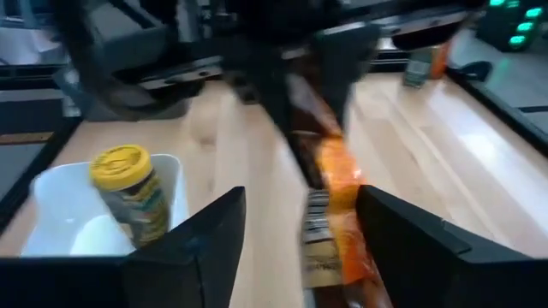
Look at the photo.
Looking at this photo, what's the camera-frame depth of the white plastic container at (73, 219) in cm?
About 30.6 cm.
